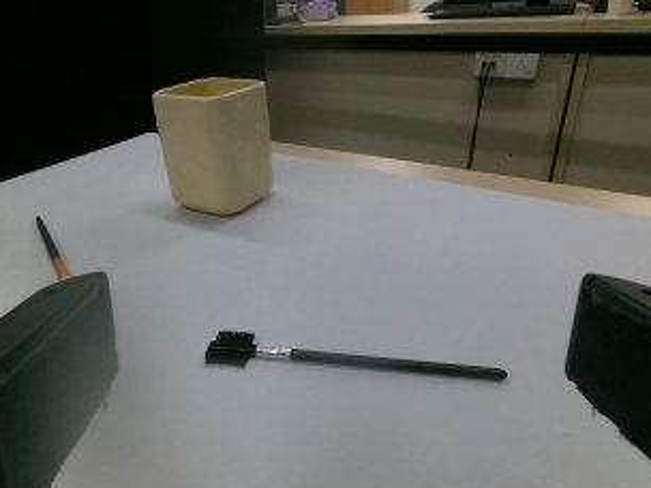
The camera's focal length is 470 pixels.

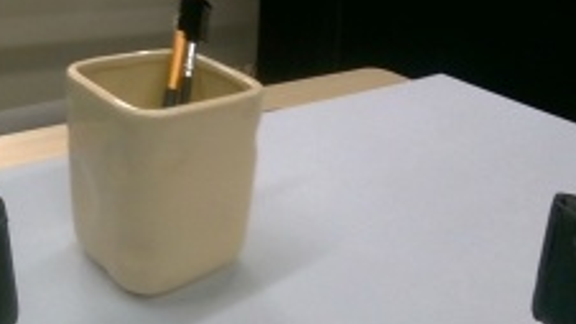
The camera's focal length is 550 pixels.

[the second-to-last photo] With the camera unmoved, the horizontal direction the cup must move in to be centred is right.
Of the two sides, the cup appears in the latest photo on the left.
